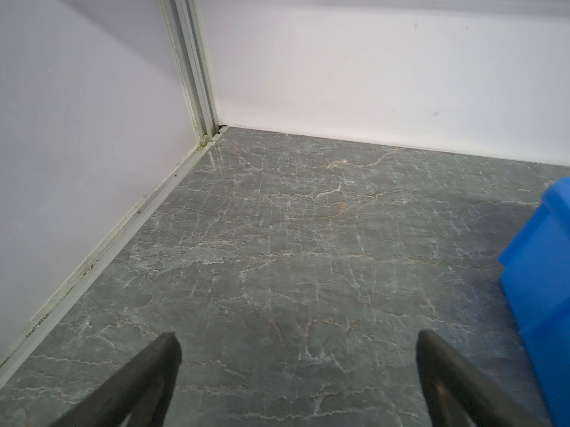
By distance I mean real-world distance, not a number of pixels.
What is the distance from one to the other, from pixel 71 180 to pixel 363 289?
12.74 inches

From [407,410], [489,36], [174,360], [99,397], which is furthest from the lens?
[489,36]

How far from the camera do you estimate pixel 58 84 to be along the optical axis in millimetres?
244

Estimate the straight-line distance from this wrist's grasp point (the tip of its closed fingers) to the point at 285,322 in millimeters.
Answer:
113

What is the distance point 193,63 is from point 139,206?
0.23m

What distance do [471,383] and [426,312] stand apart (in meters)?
0.16

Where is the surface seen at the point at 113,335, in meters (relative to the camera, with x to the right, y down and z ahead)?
(-0.138, 0.092, 0.201)

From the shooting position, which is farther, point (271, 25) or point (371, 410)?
point (271, 25)

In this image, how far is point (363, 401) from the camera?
0.16 meters

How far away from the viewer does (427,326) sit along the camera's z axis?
0.20 m

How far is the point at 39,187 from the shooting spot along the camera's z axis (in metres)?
0.24

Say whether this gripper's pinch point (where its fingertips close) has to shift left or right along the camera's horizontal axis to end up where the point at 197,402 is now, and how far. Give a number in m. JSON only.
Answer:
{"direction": "left", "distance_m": 0.062}

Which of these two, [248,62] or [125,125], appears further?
[248,62]

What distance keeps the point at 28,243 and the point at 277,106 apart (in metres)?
0.36

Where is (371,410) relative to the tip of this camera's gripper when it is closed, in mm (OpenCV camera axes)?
(55, 73, 66)

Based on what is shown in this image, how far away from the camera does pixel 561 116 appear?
33.0 centimetres

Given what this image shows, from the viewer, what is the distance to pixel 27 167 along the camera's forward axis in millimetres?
231

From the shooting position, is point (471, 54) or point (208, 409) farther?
point (471, 54)

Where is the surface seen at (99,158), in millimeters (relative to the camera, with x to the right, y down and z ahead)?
(-222, -62, 296)

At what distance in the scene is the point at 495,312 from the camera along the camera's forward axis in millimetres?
199

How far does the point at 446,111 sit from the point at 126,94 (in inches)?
18.17

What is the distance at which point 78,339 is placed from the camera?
20.0 centimetres

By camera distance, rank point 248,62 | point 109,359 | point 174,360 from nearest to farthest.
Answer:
point 174,360
point 109,359
point 248,62

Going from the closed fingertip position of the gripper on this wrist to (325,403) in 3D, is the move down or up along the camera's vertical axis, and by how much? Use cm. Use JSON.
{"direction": "down", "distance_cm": 7.1}

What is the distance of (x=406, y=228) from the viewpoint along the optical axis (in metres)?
0.27

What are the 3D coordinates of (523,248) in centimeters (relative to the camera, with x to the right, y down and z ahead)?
(19.5, 2.7, 19.1)

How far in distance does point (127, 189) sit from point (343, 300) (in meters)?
0.31
